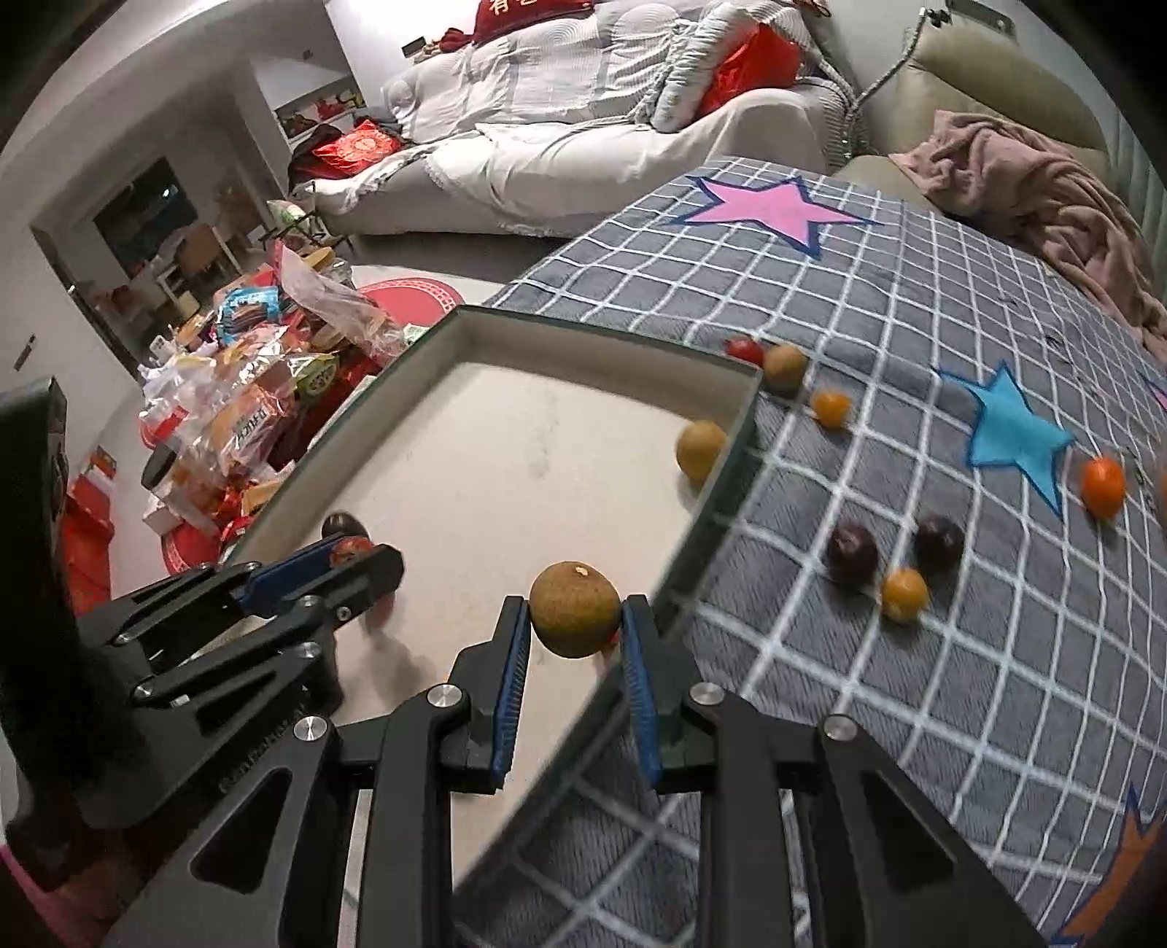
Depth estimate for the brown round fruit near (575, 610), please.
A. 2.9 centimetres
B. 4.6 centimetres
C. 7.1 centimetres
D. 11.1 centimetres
D. 11.1 centimetres
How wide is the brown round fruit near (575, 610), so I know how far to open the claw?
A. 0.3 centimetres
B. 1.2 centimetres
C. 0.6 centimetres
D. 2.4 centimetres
D. 2.4 centimetres
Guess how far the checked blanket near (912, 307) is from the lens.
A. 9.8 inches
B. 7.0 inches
A. 9.8 inches
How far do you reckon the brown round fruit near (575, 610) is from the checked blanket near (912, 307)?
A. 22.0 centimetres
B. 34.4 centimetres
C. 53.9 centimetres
B. 34.4 centimetres
